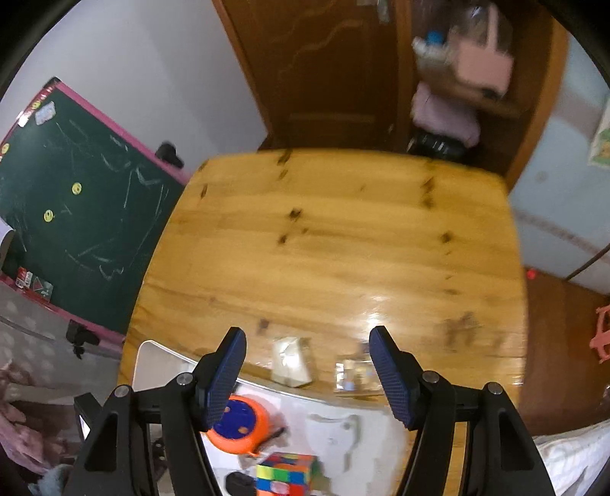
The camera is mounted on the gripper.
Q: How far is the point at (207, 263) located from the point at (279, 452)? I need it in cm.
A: 30 cm
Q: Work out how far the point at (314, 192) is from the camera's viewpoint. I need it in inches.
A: 15 in
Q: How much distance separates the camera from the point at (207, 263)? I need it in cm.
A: 36 cm
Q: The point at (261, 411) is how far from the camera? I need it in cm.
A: 23 cm
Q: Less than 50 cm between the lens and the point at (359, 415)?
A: yep
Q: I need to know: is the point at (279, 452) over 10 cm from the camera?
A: yep
